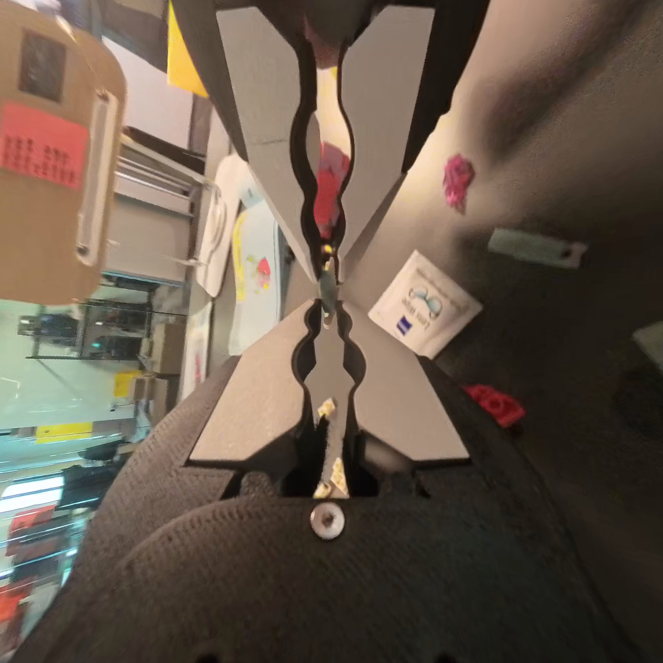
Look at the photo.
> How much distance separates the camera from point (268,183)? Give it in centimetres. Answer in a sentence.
Along the camera's viewing axis, point (268,183) is 11.5 centimetres out.
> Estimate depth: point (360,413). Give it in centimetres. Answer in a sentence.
Point (360,413) sits 7.5 centimetres from the camera.
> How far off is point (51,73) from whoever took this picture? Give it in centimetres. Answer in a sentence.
The estimated depth of point (51,73) from the camera is 33.4 centimetres.
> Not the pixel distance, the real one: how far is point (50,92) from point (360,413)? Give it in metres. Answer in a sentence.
The 3D distance between point (50,92) and point (360,413) comes to 0.534 metres.
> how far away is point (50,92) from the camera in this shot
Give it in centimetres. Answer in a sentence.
From where the picture was taken, point (50,92) is about 33.6 centimetres away.
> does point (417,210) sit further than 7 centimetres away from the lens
yep
